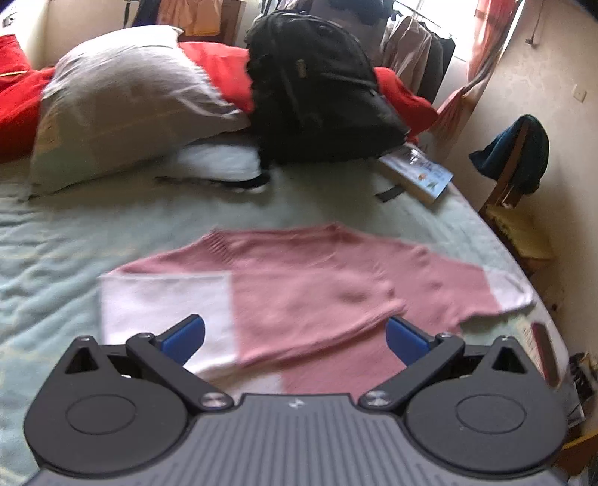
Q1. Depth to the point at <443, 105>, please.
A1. 167.5 centimetres.

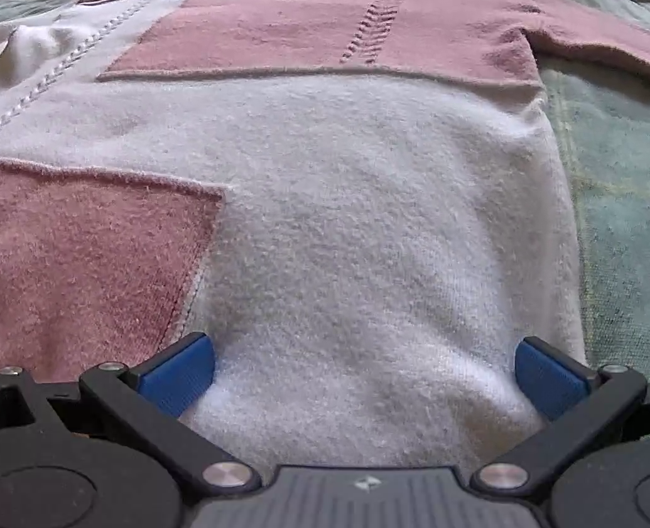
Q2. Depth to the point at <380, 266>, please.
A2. 16.4 centimetres.

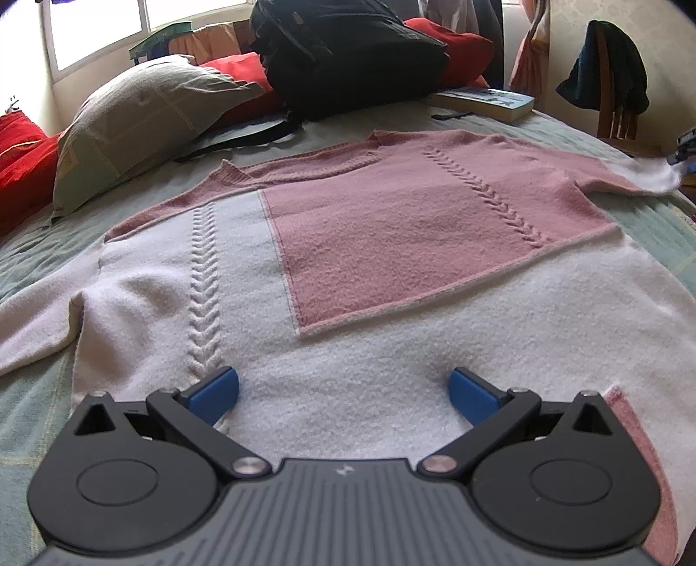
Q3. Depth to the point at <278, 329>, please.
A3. 16.7 centimetres.

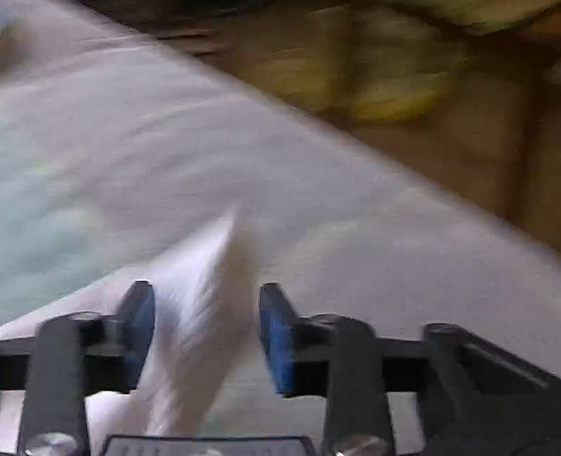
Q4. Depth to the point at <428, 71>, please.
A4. 114.8 centimetres.

